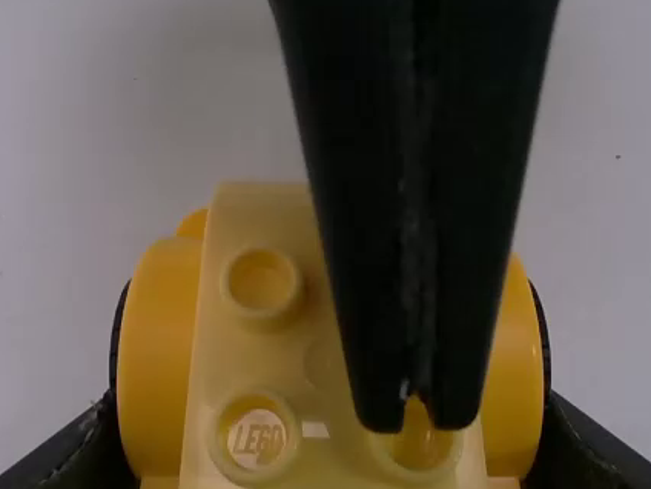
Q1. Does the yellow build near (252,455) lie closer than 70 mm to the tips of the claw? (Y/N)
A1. Y

